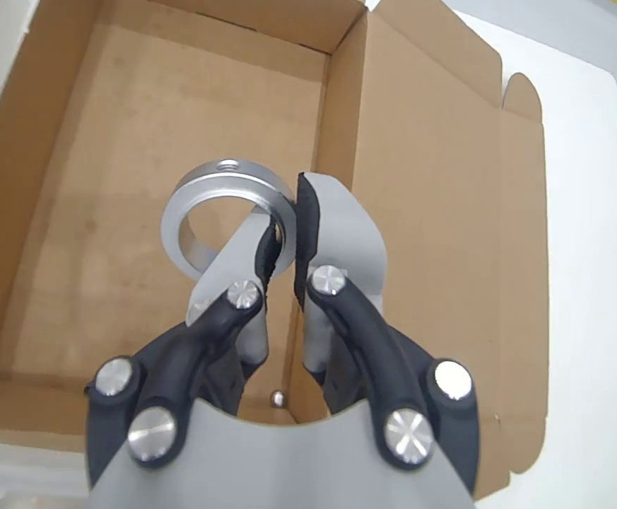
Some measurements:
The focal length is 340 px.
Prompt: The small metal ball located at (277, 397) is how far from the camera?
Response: approximately 26.4 cm

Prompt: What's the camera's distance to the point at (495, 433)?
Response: approximately 31.2 cm

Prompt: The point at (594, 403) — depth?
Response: approximately 37.9 cm

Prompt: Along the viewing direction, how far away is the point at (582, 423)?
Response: approximately 37.2 cm

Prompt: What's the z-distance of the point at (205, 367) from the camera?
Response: approximately 7.5 cm

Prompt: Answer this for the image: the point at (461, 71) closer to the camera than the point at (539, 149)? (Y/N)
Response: Y

